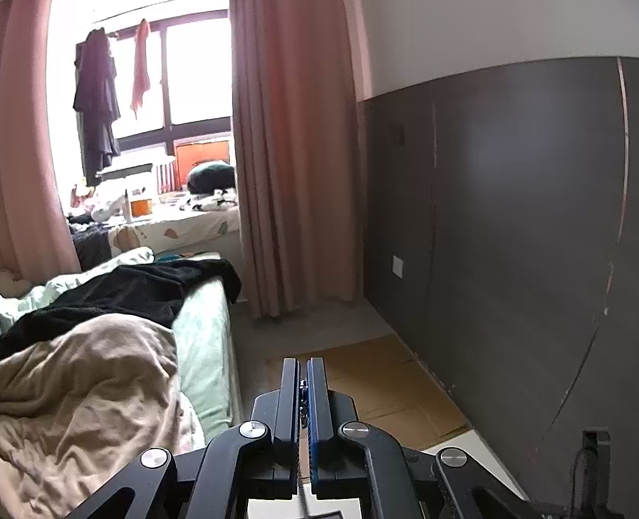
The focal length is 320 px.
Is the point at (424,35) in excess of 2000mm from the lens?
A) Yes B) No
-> B) No
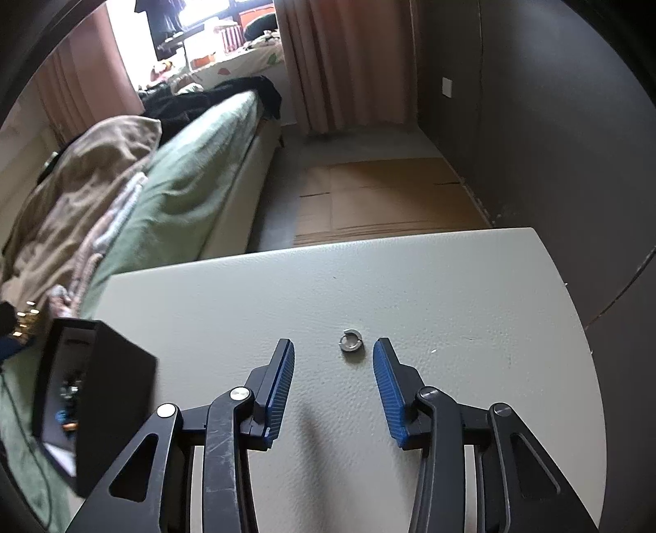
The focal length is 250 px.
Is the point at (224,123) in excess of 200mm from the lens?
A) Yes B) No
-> A) Yes
